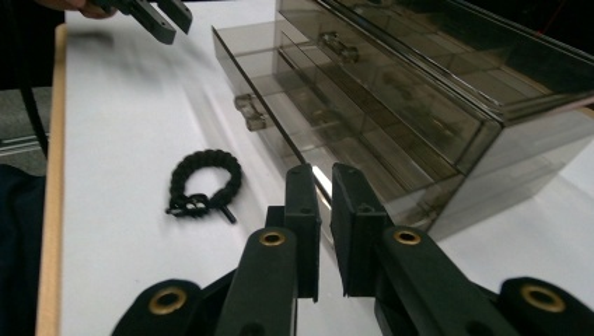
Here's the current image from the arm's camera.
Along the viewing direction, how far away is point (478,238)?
209 mm
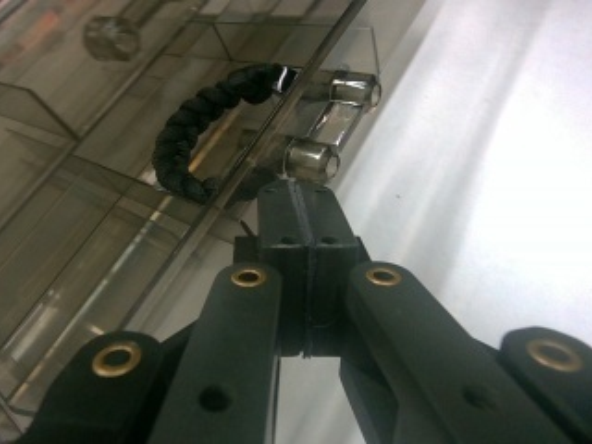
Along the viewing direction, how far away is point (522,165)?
146 mm
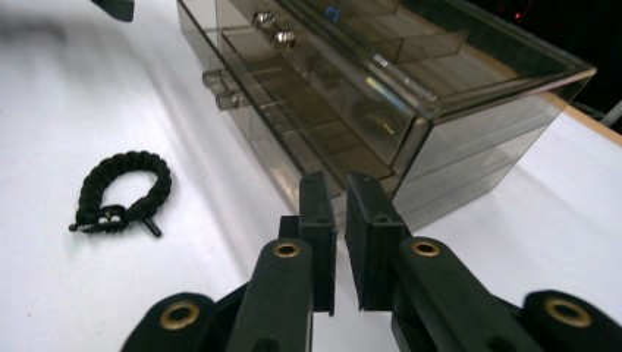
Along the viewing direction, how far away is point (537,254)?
211 mm
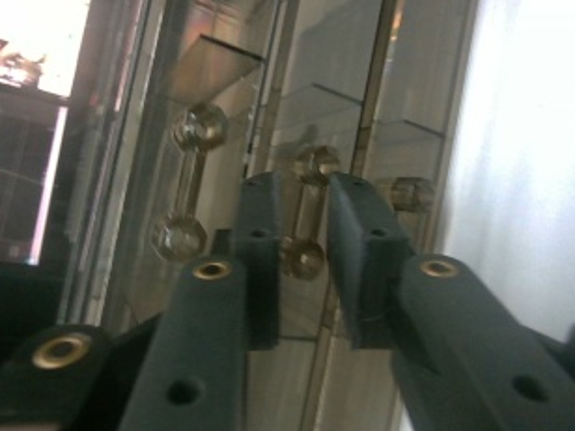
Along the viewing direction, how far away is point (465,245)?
128 mm
